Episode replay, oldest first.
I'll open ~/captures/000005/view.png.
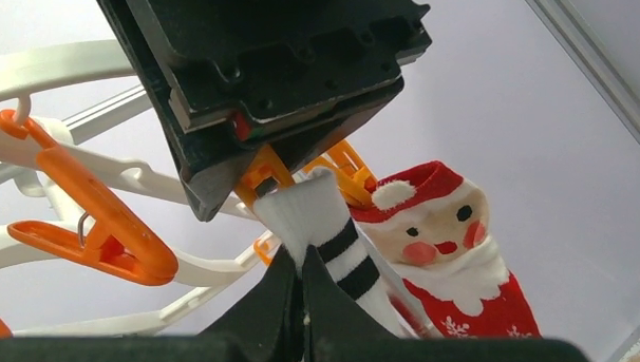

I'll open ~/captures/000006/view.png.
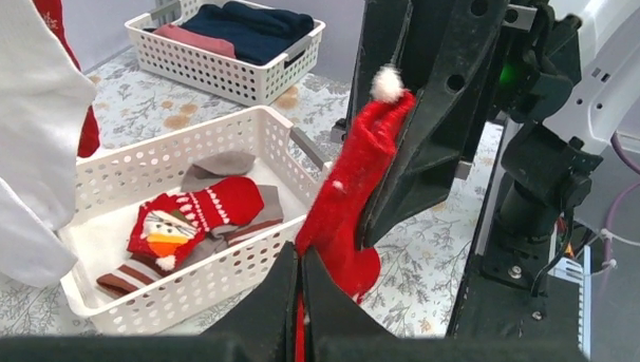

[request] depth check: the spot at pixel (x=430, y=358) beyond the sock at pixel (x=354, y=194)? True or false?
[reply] False
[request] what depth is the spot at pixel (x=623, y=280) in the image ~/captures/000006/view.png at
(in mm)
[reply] 524 mm
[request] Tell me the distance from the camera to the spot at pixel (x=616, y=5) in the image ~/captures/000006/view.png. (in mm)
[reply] 341 mm
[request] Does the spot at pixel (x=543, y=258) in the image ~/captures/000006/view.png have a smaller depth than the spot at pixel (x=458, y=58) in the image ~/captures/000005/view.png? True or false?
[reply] True
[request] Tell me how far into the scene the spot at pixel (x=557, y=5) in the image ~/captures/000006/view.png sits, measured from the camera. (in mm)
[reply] 336 mm
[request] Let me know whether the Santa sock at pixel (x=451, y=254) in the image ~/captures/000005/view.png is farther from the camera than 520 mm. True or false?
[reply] False
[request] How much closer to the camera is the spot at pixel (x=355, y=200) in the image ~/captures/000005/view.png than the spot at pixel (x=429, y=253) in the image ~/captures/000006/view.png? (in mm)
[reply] 303 mm
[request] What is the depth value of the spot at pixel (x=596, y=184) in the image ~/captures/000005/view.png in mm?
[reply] 654 mm
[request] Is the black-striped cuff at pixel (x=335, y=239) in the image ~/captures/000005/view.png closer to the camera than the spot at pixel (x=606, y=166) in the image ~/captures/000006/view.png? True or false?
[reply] True
